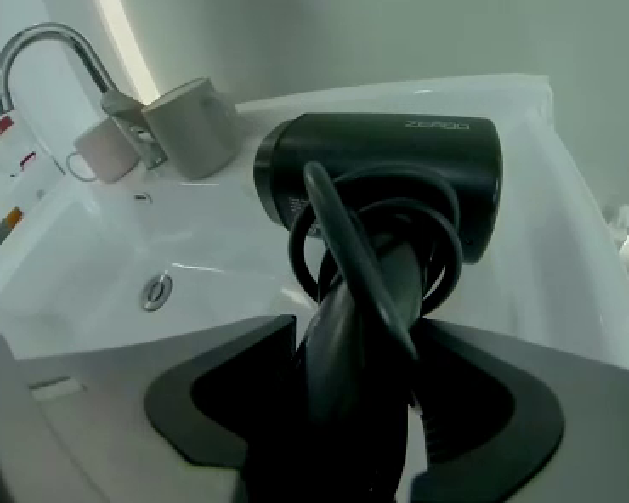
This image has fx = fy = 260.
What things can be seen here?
A hair dryer, a sink with a drain, a faucet, two mugs and gripper jaws are in view.
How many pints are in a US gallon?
Eight pints
Is pixel [213, 174] set back farther from the camera than pixel [167, 254]? True or false?
false
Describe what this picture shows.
A gripper holds a black hair dryer with its cord wrapped around it, above a white sink with a faucet and two mugs.
From where this photo was taken, how far away is the white sink counter seen at [560, 226]?
About 11.9 cm.
